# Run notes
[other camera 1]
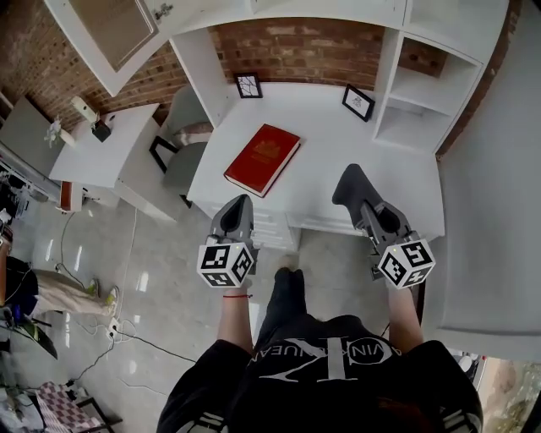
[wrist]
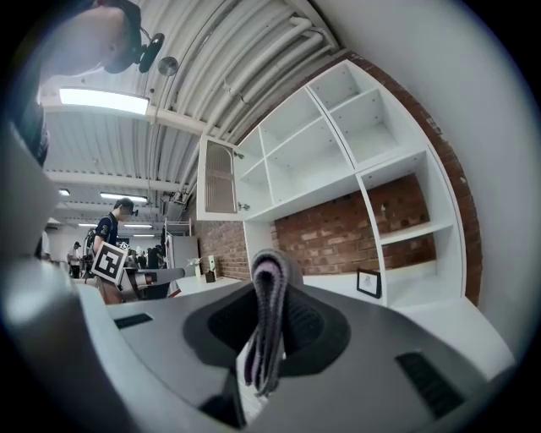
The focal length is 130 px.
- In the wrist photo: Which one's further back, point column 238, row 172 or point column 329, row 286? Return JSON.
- {"value": "point column 238, row 172"}
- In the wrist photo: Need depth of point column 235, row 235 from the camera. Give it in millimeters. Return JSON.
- {"value_mm": 1487}
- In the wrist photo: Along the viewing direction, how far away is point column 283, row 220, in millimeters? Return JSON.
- {"value_mm": 1006}
